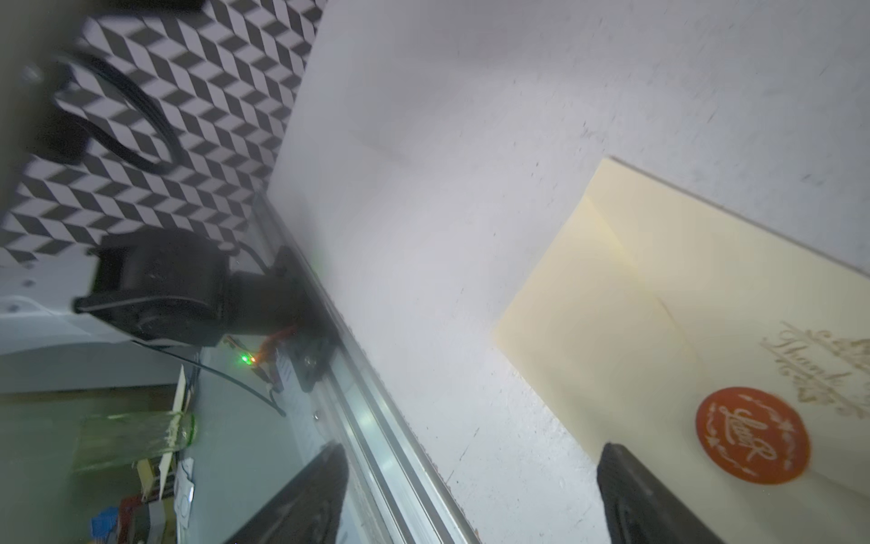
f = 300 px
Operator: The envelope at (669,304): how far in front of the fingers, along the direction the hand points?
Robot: 0.05 m.
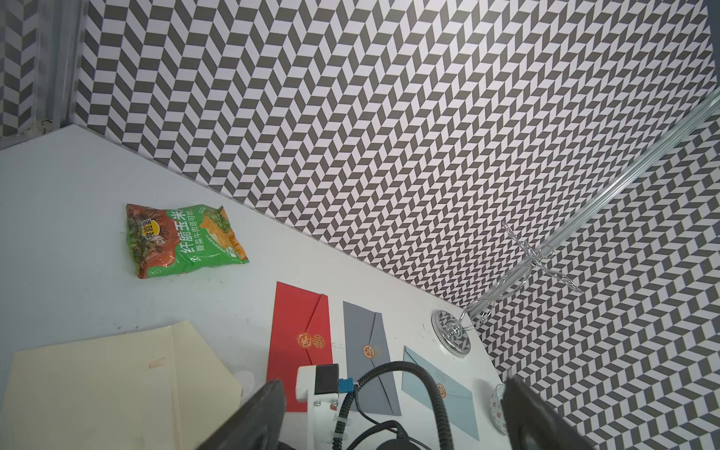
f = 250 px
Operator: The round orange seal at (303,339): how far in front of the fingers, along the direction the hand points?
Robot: 0.27 m.
